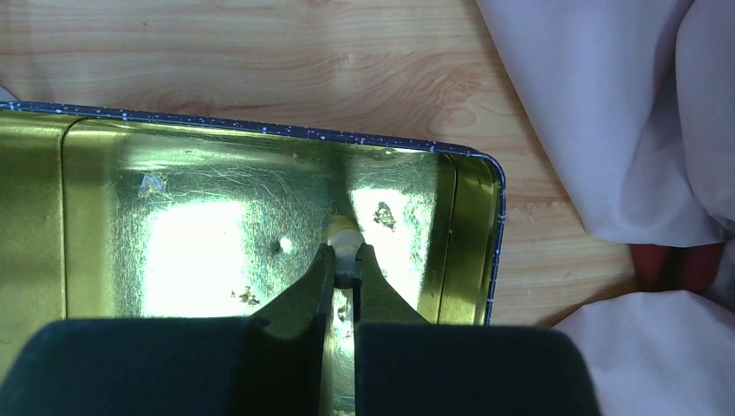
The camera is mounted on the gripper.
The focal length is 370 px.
Prompt: In this picture, how far from the camera is the surface at [674, 255], in inches? Round it. Just the number.
Response: 7

Prompt: The tin @ [216, 225]: more than 10 inches from the lens or not?
Response: nope

Prompt: Along the viewing direction, how far away is the surface at [606, 29], in inches? Round it. Just the number.
Response: 6

Prompt: How far into the scene is the surface at [580, 126], counting from the camera, in inches? Round it. Just the number.
Response: 6

